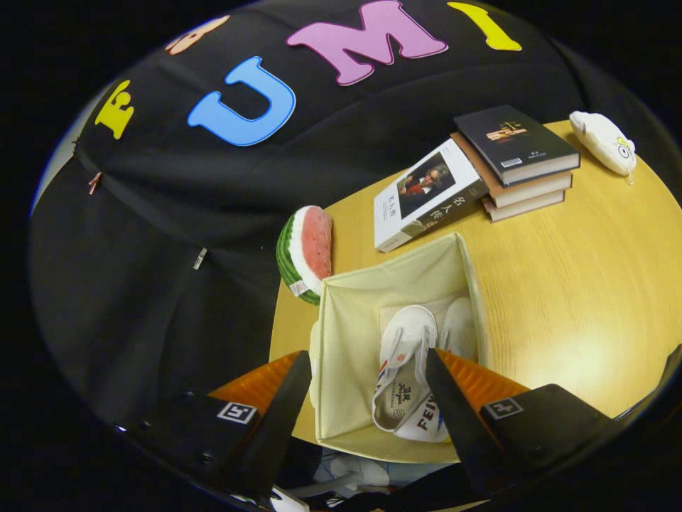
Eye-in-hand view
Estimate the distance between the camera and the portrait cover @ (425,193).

About 40.6 cm

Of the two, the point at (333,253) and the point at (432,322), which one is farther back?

The point at (333,253)

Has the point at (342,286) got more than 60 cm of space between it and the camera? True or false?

False

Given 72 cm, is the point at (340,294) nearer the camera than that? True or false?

True

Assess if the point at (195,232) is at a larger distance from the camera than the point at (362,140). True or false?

True

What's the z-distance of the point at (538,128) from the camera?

About 25.6 cm

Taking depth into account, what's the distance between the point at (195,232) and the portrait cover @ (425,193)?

About 95.4 cm

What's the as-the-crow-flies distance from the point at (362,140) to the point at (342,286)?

About 55.3 cm

